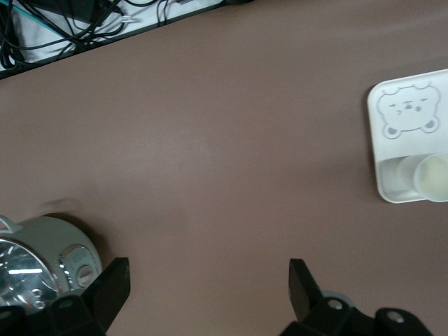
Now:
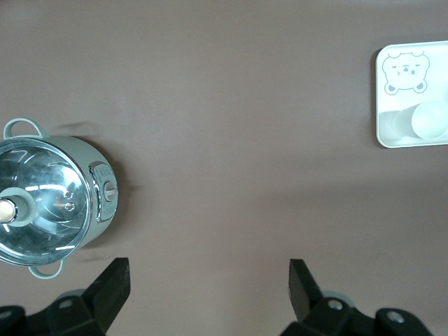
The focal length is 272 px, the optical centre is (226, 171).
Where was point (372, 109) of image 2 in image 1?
[370, 159]
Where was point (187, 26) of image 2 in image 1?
[150, 91]
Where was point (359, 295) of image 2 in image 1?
out of view
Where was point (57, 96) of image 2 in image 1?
[38, 175]
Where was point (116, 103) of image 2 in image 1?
[91, 177]
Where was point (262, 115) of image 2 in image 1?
[239, 177]
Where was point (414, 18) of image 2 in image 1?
[412, 43]
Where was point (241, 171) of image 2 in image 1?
[223, 238]
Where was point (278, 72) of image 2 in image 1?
[253, 127]
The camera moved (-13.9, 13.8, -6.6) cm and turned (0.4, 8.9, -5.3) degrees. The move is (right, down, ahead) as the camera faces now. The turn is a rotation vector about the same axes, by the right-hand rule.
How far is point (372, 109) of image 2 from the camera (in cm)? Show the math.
Same point in image 1: (370, 159)
Lens distortion: small
Without the rotation = (370, 159) rotated by (-0.4, -8.9, 5.3) degrees = (320, 172)
Disparity in y = 172 − 109 = 63 px
Pixels from centre = 172 − 171 = 1 px
Depth = (focal length × move down − pixels from centre × move ahead) ÷ disparity = (272 × 13.8 − 1 × (-6.6)) ÷ 63 = (3753.6 − (-6.6)) ÷ 63 = 3760.2 ÷ 63 = 59.7 cm
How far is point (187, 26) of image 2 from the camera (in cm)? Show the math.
Same point in image 1: (150, 91)
Lens distortion: small
Without the rotation = (150, 91) rotated by (-0.4, -8.9, 5.3) degrees = (111, 80)
Disparity in x = 111 − 187 = -76 px
Pixels from centre = 111 − 226 = -115 px
Depth = (focal length × move right − pixels from centre × move ahead) ÷ disparity = (272 × (-13.9) − (-115) × (-6.6)) ÷ (-76) = (-3780.8 − 759) ÷ (-76) = -4539.8 ÷ (-76) = 59.7 cm
